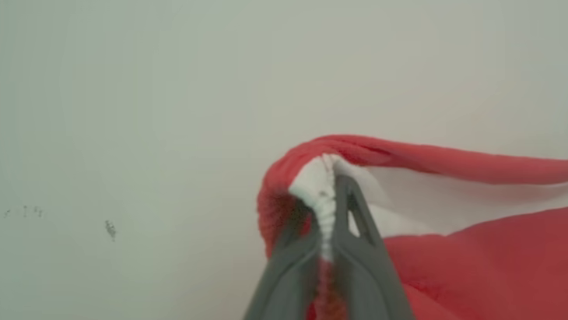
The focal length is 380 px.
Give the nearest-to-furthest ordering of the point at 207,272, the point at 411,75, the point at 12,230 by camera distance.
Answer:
the point at 12,230 < the point at 207,272 < the point at 411,75

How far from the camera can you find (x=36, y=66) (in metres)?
0.180

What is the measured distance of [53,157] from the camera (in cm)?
18.8

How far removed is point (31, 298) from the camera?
0.633 ft

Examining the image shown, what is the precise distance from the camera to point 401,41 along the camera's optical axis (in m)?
0.258

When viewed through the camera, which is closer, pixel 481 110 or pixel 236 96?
pixel 236 96

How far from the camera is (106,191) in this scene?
0.655ft

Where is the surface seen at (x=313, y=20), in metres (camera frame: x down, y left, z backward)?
(-0.083, -0.019, -0.230)

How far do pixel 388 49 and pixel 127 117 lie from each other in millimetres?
168

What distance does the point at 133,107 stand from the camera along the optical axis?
0.652 ft

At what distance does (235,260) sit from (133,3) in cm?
15.0

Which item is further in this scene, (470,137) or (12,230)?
(470,137)

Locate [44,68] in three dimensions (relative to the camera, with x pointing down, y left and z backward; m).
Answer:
(-0.041, 0.107, -0.181)

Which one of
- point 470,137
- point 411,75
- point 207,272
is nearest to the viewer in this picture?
point 207,272

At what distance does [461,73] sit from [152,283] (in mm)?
262

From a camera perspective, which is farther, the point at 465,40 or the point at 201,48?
the point at 465,40

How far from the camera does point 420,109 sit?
27.5 cm

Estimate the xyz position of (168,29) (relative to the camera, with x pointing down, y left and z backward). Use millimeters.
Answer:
(-66, 57, -199)

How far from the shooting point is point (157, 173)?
8.19 inches

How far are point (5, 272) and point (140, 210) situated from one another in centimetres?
6.6

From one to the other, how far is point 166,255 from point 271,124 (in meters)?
0.096

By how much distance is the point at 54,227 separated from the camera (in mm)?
192

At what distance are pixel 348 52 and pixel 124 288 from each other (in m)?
0.192
